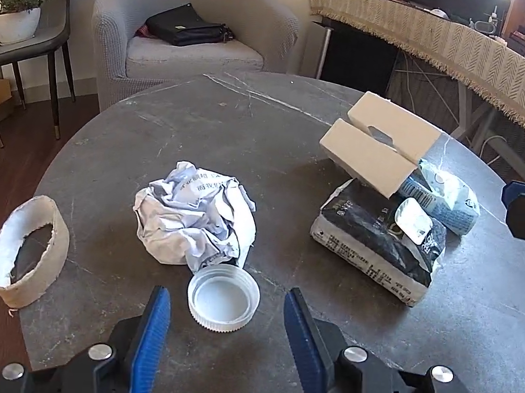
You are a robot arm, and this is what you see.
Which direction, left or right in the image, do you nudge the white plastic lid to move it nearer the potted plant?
Left.
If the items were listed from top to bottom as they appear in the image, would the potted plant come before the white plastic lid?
Yes.
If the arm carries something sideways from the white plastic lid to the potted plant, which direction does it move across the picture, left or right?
Left.
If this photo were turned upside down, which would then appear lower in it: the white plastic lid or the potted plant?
The potted plant.
